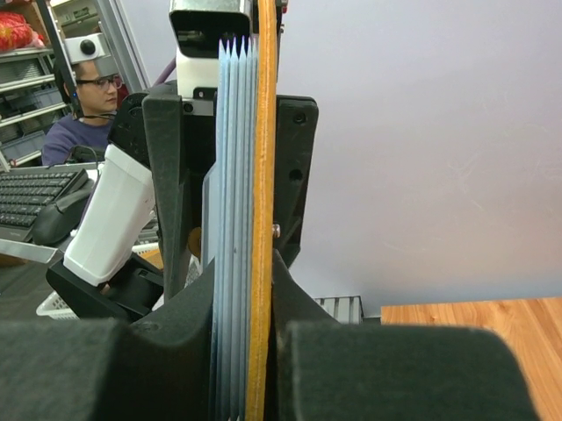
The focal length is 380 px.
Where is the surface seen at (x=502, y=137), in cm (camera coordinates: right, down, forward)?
(34.0, -11.3, 58.9)

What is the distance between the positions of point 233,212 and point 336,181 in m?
0.60

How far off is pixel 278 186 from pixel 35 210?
1.626 ft

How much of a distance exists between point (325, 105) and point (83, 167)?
0.40 m

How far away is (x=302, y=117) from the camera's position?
20.9cm

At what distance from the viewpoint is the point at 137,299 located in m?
0.43

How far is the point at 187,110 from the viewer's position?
0.21 metres

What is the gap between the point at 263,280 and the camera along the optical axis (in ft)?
0.27

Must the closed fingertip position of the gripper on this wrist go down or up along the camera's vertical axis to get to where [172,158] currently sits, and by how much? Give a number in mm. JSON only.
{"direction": "up", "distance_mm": 46}

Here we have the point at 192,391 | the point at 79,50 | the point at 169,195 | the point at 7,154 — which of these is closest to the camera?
the point at 192,391

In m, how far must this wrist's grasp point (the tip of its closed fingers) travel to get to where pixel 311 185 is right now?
0.54

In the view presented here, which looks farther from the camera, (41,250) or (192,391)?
(41,250)

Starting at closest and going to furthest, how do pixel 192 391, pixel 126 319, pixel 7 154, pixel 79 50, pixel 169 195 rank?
pixel 192 391 < pixel 169 195 < pixel 126 319 < pixel 79 50 < pixel 7 154

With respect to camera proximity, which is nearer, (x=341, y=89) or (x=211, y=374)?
(x=211, y=374)

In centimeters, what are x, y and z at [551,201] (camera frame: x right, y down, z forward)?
(43.2, -1.5, 61.7)

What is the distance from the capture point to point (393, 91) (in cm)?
59.0

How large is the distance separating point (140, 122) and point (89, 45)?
40.6cm

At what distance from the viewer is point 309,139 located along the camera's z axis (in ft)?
0.69

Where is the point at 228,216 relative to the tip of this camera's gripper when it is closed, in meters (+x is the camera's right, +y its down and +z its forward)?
(0.000, -0.017, -0.064)

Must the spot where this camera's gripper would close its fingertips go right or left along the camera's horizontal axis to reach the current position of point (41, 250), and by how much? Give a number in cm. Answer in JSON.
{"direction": "left", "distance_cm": 30.2}

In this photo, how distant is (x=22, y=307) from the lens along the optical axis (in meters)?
2.91

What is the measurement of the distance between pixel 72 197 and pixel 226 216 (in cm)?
49.8

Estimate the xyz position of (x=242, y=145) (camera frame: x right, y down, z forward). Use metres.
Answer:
(-0.009, -0.015, 0.085)

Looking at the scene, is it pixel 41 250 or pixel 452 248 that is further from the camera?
pixel 452 248

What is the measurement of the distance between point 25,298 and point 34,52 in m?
2.56

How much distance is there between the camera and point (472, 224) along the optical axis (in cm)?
65.7

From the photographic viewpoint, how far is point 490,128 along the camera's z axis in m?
0.59
